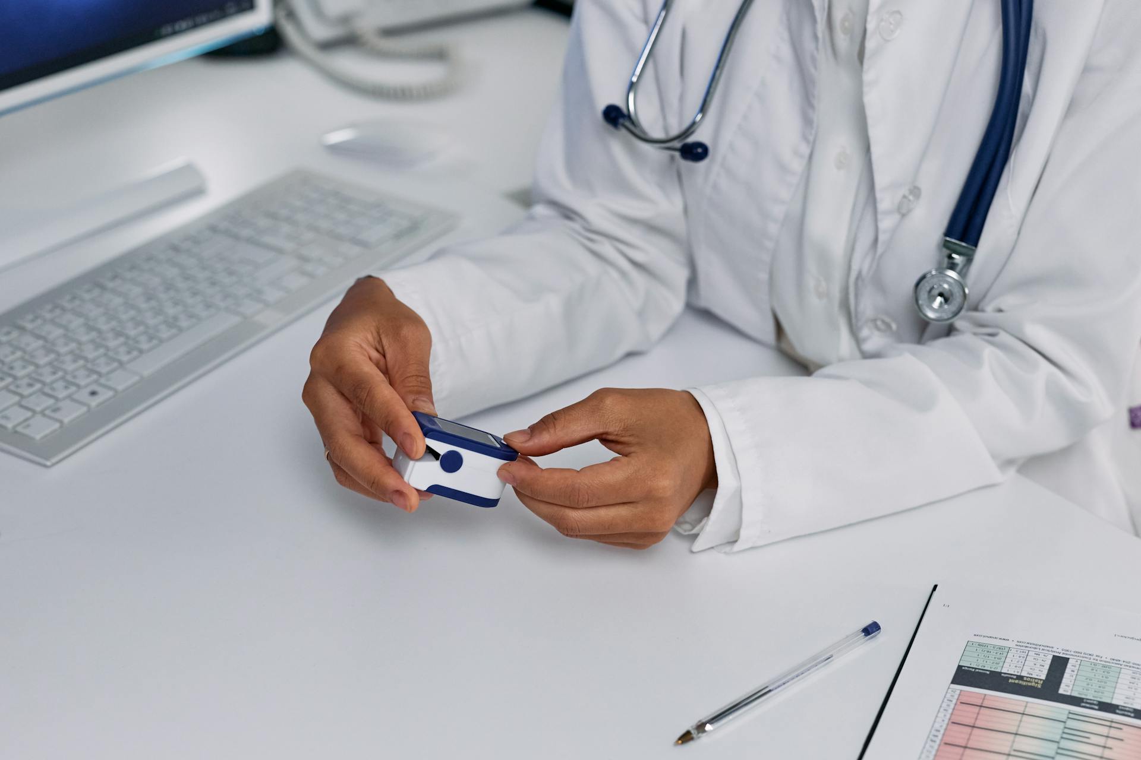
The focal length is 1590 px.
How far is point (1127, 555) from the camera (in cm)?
97.9
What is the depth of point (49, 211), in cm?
129.1
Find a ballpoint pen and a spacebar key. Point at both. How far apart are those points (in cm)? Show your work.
Ballpoint pen: at (777, 684), depth ≈ 89.2 cm
Spacebar key: at (183, 343), depth ≈ 113.6 cm
Offset across the image ≈ 44.0 cm
Depth offset = 113.6 - 89.2 = 24.4 cm
Straight-line distance = √(offset across the image² + depth offset²) = √(44.0² + 24.4²) = 50.3 cm
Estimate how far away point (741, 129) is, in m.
1.149
